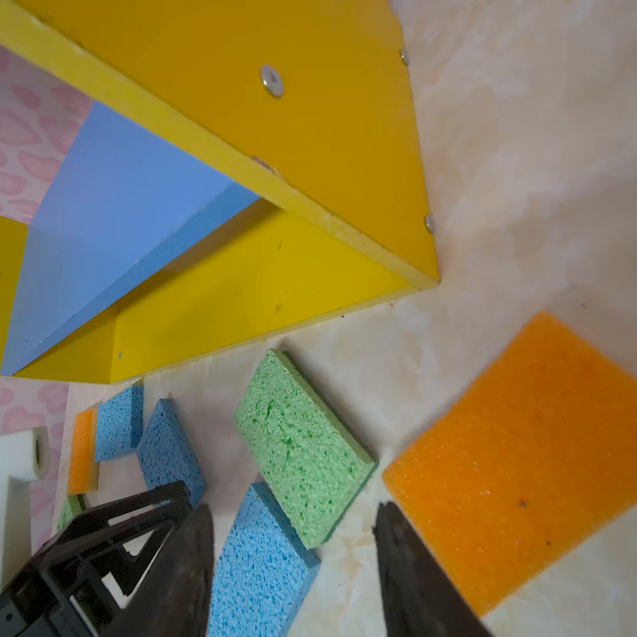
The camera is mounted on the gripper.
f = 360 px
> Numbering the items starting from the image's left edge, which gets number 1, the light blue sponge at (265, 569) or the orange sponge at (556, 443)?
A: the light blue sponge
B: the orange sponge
A
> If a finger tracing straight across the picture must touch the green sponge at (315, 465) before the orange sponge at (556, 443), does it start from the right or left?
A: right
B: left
B
